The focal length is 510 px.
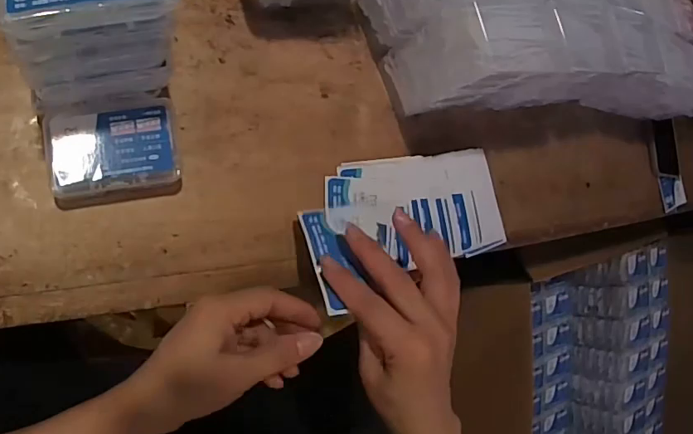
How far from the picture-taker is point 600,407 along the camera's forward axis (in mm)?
786

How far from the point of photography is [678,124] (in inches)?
25.60

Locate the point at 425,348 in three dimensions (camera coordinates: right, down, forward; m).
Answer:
(0.046, 0.072, 0.278)

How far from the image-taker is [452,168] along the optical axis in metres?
0.403

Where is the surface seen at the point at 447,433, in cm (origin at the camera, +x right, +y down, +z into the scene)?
(6.8, 13.1, 29.2)

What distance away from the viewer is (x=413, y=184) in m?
0.383

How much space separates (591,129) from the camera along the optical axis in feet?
1.738

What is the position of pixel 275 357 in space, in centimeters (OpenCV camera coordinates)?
(-3.6, 7.4, 25.9)

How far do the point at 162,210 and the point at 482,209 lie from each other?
254 mm

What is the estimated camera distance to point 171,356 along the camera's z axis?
0.243m

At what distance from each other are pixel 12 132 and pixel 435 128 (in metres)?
0.316

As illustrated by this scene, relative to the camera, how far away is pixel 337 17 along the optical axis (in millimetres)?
383

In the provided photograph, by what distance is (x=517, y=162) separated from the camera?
0.459 metres

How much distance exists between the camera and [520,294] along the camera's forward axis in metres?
0.605
